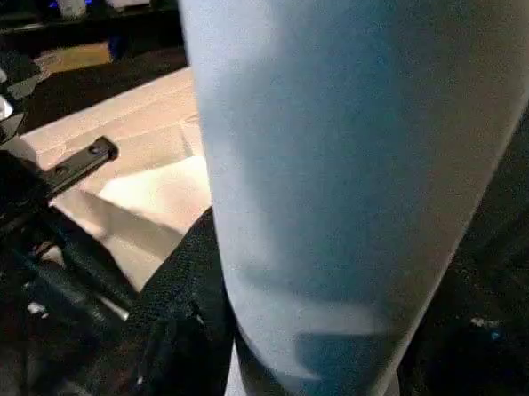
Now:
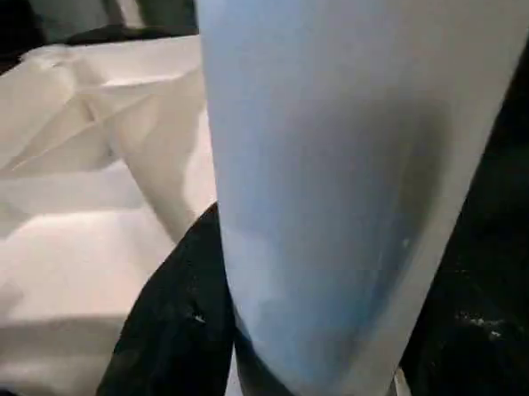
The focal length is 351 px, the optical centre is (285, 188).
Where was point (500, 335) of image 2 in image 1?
on the gripper
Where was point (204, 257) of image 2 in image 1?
on the gripper
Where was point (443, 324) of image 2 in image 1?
on the gripper
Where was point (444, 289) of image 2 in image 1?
on the gripper
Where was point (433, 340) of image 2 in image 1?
on the gripper
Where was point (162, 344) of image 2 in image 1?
on the gripper
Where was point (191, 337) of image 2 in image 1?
on the gripper
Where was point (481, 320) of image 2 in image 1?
on the gripper
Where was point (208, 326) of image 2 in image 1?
on the gripper
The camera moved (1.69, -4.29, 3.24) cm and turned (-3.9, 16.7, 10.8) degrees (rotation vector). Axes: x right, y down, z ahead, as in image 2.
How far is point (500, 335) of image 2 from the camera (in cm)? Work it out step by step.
Same point in image 1: it moves with the camera, so can't triangulate
Estimated depth ~ 6.1 cm
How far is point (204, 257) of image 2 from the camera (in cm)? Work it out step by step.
Same point in image 1: it moves with the camera, so can't triangulate
Estimated depth ~ 7.8 cm
